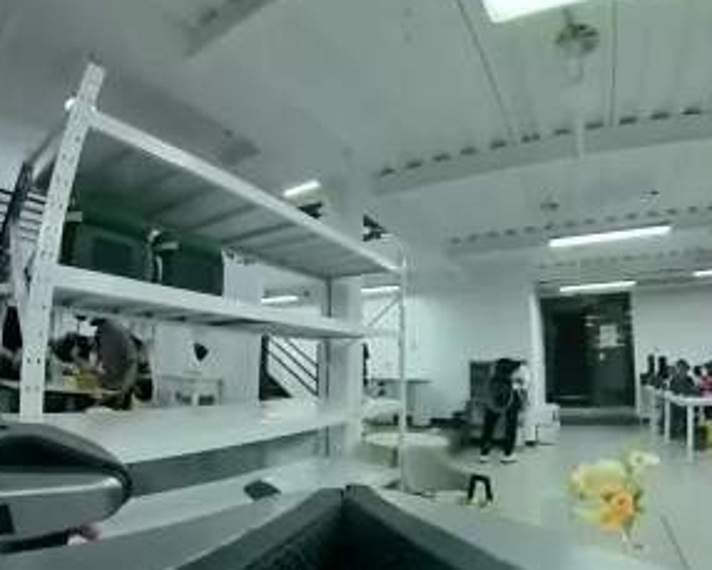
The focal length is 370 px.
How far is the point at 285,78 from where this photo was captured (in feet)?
7.21

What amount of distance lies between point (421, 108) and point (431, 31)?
685mm

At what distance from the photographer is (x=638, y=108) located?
2214mm

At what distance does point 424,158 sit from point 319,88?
47.06 inches

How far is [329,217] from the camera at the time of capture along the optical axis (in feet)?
9.85

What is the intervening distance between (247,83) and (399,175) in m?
1.60

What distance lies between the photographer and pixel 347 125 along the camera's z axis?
2.70 m

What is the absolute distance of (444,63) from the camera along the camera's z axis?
206.1 centimetres

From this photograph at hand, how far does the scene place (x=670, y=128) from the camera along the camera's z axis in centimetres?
222.0

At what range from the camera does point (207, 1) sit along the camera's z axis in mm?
1573

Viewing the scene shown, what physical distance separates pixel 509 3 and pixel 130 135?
4.680 feet

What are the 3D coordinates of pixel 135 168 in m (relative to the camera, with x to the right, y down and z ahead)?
(-0.720, -0.391, 1.106)

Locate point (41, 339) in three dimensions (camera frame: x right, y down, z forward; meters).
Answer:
(-0.708, 0.117, 0.690)

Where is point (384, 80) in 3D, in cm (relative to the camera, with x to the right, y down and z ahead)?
(18.4, -128.9, 222.6)

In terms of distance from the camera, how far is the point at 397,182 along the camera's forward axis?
3.31 m

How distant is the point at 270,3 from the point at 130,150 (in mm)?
984

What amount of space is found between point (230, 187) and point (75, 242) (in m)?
0.56

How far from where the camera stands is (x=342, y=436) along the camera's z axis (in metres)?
2.60
